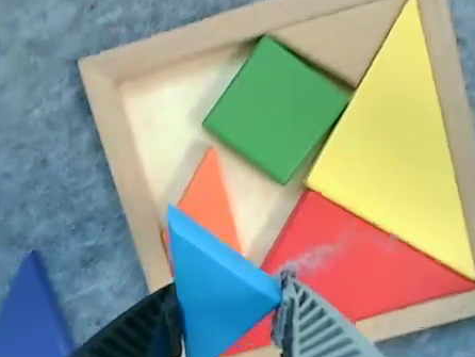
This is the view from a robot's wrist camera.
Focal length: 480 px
Q1. In terms of width, is the green square smaller than 7 centimeters? Return JSON.
A1. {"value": true}

Q2. Judging by the photo, is the square wooden tray near column 151, row 87 more to the left or more to the right than the red triangle near column 364, row 271? Return JSON.
A2. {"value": "left"}

Q3. Given the yellow triangle near column 383, row 166, is the square wooden tray near column 151, row 87 left or right of it in the image? Return JSON.
A3. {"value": "left"}

Q4. Where is the red triangle near column 364, row 271 vertically in the frame compared to the square wooden tray near column 151, row 87, up or down? Return JSON.
A4. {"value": "down"}

Q5. In terms of the image's left and right, which way does the blue triangle near column 29, row 342 go to reach the yellow triangle near column 383, row 166? Return JSON.
A5. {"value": "right"}

Q6. To get to the green square in this view, which way must the red triangle near column 364, row 271 slide, left or right? Return JSON.
A6. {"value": "left"}

